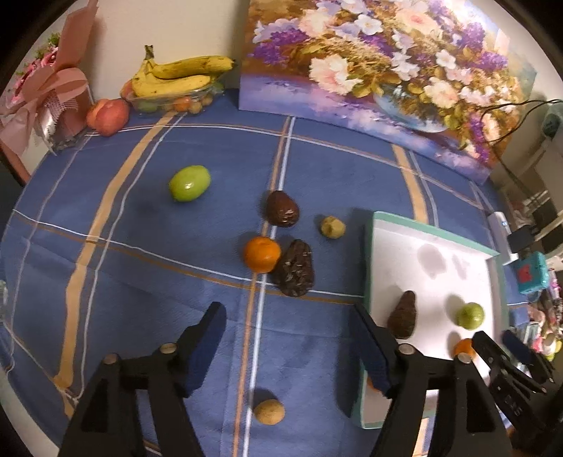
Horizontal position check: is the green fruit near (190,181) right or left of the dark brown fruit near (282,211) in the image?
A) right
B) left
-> B
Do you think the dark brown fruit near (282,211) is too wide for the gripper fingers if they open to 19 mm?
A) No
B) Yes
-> B
